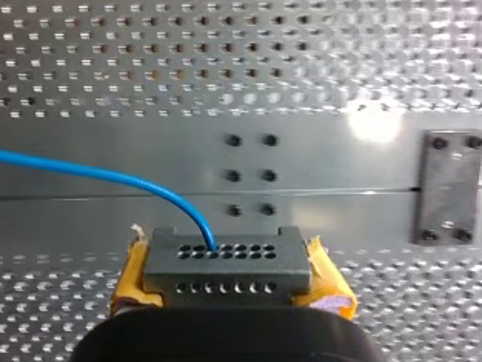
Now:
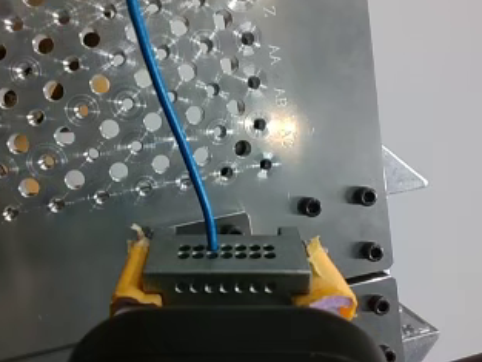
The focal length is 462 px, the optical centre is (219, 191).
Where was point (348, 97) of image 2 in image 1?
out of view
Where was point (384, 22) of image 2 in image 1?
out of view
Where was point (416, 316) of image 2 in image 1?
out of view
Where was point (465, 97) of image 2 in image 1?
out of view
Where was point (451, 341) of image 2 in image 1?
out of view
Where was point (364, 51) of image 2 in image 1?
out of view
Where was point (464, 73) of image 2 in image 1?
out of view
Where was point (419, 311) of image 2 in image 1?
out of view
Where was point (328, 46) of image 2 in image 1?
out of view
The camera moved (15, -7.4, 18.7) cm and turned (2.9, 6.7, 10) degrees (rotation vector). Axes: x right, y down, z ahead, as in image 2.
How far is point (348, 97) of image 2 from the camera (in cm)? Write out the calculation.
In image 1: out of view, so can't triangulate
Estimated depth ≈ 23.0 cm
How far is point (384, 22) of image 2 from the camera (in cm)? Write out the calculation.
In image 1: out of view, so can't triangulate
Estimated depth ≈ 26.0 cm
